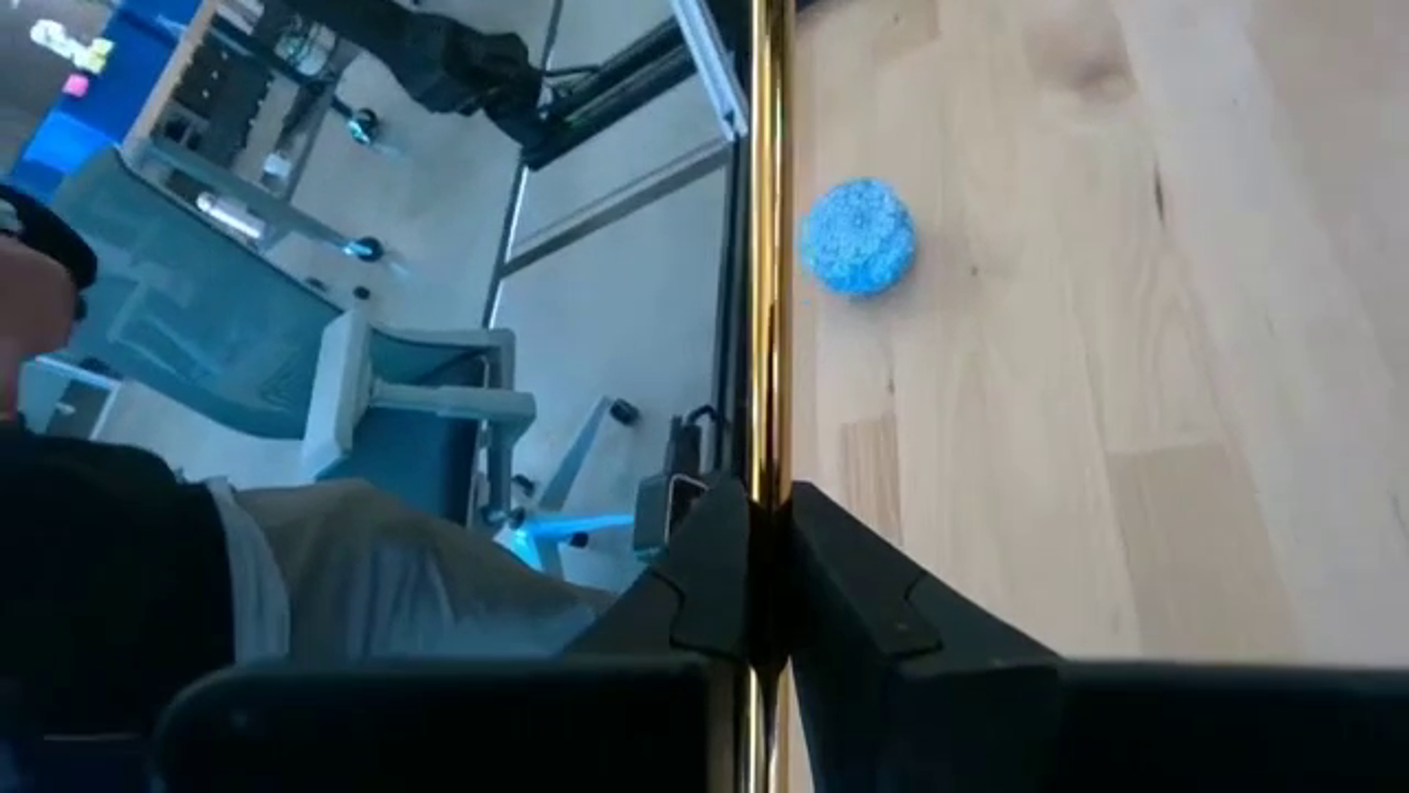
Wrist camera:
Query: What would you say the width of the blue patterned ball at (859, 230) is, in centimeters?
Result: about 6.5 centimeters
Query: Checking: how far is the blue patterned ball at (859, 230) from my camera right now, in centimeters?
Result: about 39.2 centimeters
